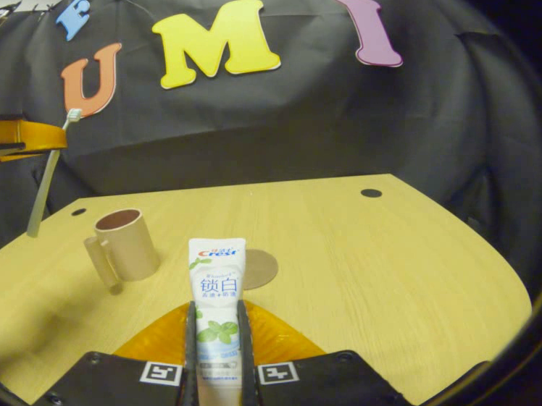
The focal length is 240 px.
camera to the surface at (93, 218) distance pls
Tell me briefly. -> Maybe 0.504 meters.
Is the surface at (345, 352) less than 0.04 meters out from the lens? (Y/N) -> N
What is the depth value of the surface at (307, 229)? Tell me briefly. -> Its depth is about 0.400 meters.
